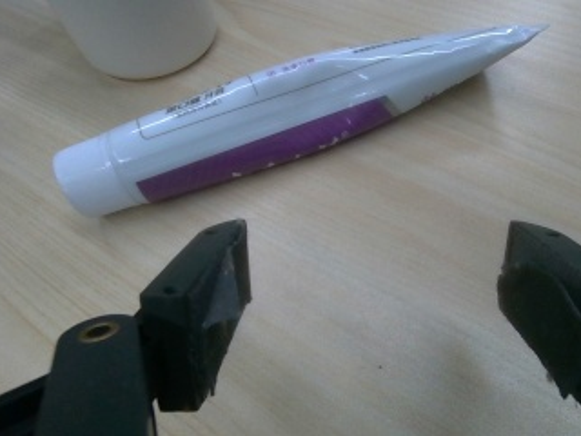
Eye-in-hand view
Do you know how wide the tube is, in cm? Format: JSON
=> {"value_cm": 3.5}
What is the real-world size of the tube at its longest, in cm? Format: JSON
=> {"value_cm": 19.2}
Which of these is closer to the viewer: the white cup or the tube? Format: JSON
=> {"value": "tube"}
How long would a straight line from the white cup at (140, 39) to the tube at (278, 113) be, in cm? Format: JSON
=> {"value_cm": 8.4}
